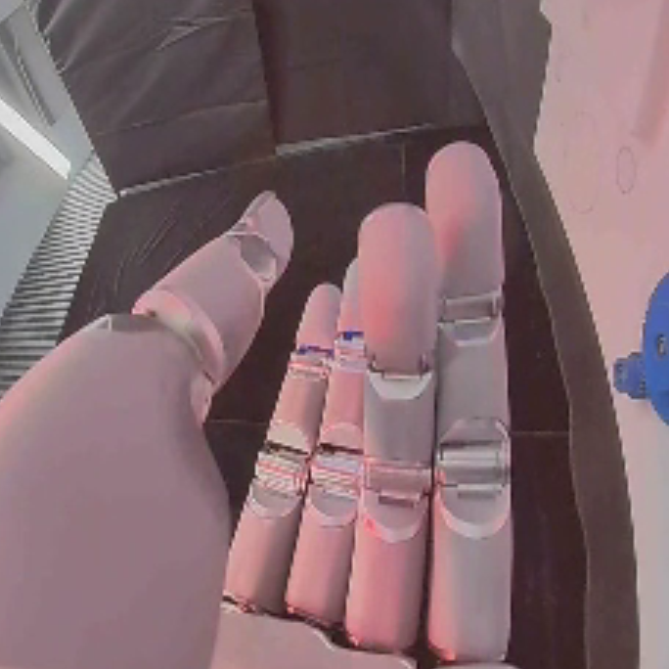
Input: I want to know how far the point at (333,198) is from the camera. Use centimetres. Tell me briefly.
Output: Estimated at 109.6 cm.
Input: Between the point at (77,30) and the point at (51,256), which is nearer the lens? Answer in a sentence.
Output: I'd say the point at (77,30).
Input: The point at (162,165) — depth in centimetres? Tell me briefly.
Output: Somewhere near 123.1 cm.
